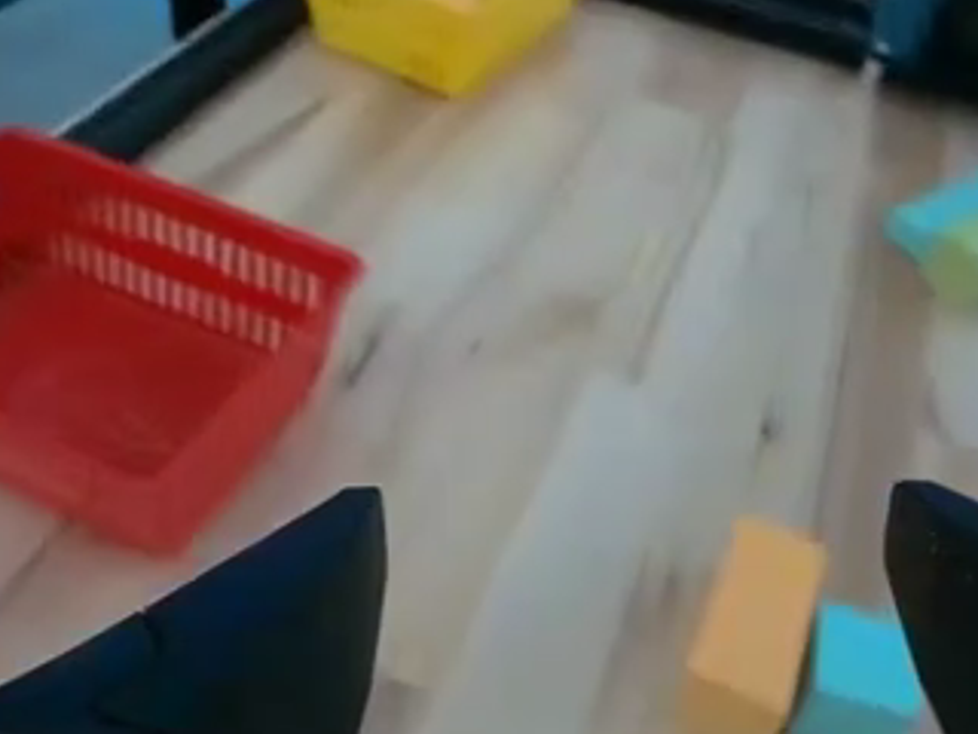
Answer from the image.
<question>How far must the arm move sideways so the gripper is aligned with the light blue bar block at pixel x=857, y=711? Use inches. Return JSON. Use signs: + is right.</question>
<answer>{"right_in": 3.0}</answer>
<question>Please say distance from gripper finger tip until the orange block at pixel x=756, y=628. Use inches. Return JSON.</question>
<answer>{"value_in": 7.5}</answer>
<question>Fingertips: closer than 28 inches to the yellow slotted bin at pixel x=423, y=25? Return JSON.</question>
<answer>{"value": true}</answer>
